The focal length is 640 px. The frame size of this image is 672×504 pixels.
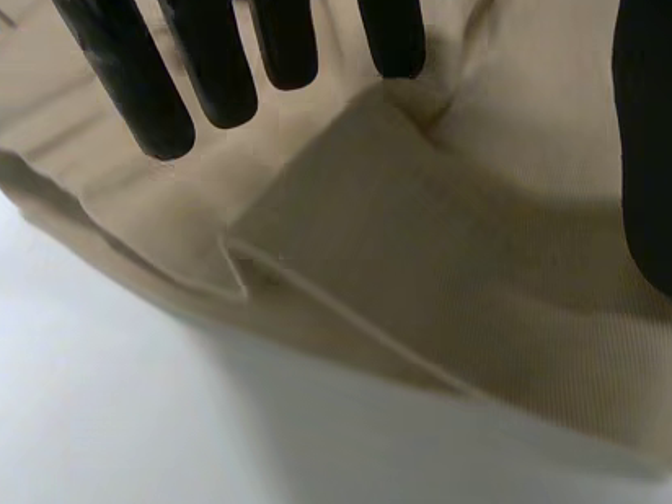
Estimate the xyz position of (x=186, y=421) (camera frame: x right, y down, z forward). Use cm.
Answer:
(-4.2, 4.8, 18.6)

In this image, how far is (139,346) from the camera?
206 millimetres

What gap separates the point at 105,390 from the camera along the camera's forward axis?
0.198 m

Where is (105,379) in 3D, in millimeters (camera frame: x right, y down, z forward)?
(-70, 39, 201)

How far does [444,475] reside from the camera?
159mm

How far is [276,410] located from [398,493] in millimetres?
42

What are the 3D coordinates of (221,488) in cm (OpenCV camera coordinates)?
(-3.0, 6.2, 17.1)

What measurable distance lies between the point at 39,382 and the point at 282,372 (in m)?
0.079

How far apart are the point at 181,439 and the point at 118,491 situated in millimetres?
21

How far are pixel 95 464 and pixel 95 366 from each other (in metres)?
0.032

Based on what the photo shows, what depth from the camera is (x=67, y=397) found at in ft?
0.658

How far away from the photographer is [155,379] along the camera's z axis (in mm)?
197

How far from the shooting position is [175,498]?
0.568 feet

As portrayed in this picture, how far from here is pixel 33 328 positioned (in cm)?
22.2

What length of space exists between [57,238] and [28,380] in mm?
58

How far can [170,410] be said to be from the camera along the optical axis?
189 mm

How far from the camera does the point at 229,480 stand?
0.172 meters

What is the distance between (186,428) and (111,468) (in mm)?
23
